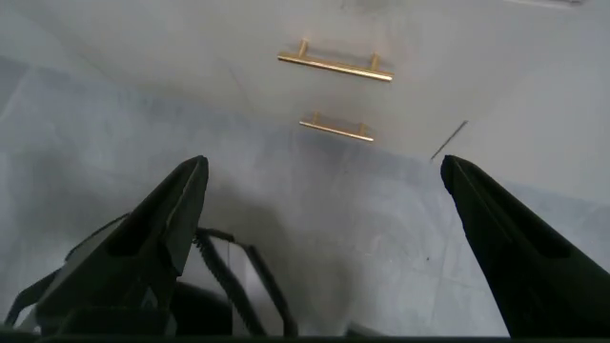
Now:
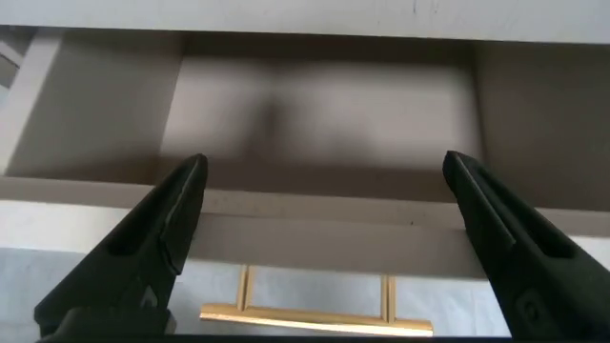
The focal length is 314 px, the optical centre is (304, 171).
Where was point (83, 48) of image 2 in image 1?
out of view
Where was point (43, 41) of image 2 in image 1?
out of view
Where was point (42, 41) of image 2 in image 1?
out of view
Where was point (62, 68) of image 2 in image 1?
out of view
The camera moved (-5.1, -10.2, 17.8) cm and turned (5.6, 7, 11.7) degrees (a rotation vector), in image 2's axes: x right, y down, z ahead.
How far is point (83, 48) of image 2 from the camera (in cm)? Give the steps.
In image 1: out of view, so can't triangulate
Depth by eye ≈ 21.6 cm
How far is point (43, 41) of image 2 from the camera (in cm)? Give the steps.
In image 1: out of view, so can't triangulate
Depth by eye ≈ 19.7 cm
